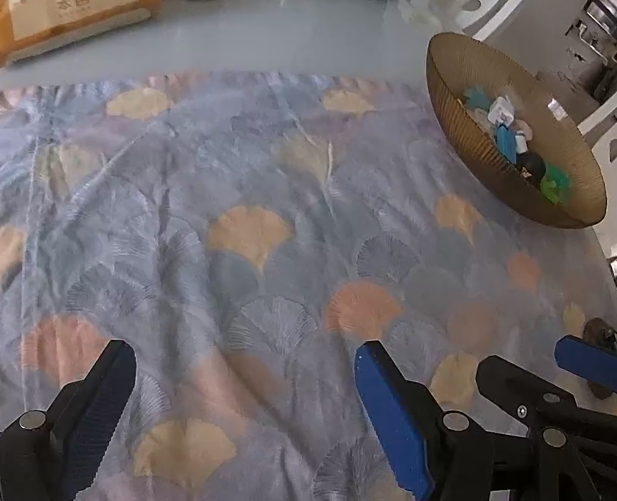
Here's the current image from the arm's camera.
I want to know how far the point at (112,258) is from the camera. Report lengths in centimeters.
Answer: Estimated at 20.3 centimeters.
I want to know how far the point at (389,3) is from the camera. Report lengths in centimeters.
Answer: Estimated at 53.3 centimeters.
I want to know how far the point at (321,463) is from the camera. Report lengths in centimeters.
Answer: Estimated at 19.0 centimeters.
